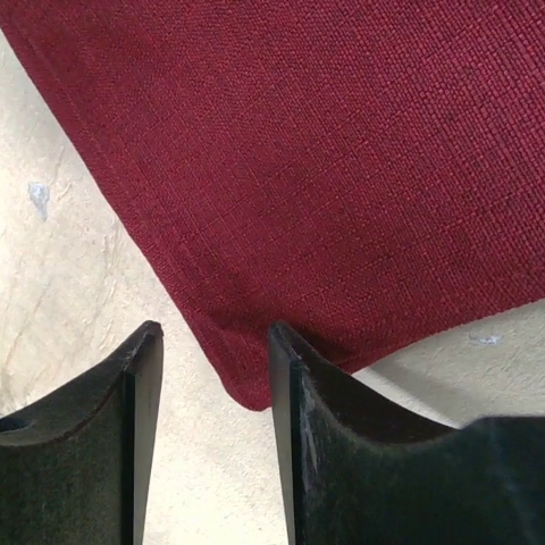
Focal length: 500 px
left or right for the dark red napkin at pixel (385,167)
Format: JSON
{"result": "right"}

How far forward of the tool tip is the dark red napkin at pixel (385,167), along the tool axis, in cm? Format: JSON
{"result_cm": 1.5}

